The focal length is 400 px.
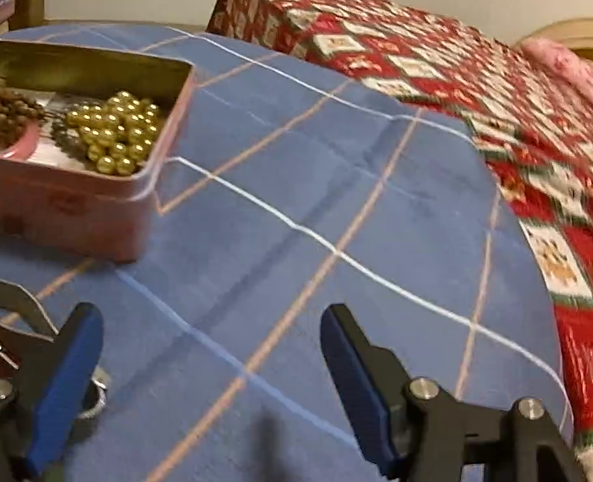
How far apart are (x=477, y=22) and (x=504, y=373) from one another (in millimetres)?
3023

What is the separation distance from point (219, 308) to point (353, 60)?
497 millimetres

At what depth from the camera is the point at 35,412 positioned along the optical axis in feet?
0.195

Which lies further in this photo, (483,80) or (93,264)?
(483,80)

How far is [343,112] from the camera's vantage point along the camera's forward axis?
0.354 metres

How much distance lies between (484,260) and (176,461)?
0.217 m

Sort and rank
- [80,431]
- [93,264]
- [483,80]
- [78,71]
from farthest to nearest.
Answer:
[483,80] > [78,71] > [93,264] > [80,431]

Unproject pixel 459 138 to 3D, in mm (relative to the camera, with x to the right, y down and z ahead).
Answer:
(149, -86, 328)

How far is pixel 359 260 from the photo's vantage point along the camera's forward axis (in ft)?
0.740

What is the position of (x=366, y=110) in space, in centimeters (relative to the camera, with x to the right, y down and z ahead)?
(7.1, -12.2, 36.4)

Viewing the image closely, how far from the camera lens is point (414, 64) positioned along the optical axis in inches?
22.82

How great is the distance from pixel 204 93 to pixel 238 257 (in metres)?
0.190

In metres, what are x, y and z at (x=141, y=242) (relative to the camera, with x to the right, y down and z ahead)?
(-0.072, 0.001, 0.176)

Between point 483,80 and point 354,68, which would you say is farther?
point 483,80

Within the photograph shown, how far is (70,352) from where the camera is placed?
0.080 m

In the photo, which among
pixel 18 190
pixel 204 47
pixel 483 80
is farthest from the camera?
pixel 483 80

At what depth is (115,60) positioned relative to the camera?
24.6 centimetres

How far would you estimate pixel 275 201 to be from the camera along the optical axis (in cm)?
24.4

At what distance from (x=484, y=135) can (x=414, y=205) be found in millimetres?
219

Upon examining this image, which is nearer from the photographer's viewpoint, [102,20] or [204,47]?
[204,47]

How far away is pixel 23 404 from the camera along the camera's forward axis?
0.061 m

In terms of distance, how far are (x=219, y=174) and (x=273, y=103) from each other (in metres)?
0.126

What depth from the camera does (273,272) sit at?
0.202 m
